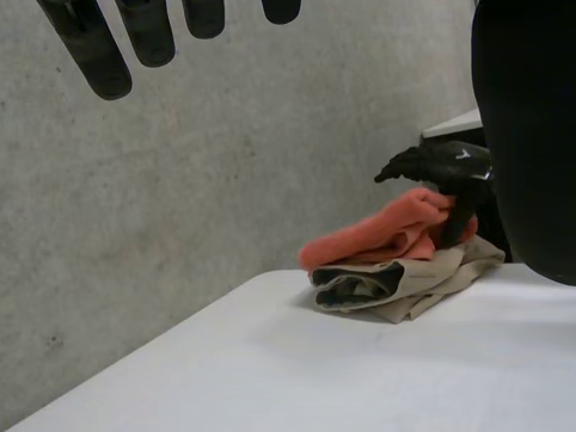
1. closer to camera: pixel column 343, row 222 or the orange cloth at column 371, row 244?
the orange cloth at column 371, row 244
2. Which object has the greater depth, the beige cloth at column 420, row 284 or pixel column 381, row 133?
pixel column 381, row 133
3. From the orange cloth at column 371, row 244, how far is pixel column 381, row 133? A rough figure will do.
94 cm
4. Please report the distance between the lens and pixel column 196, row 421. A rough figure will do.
50 cm
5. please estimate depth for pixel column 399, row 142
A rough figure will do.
158 cm
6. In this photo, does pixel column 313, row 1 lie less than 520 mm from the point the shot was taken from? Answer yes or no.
no
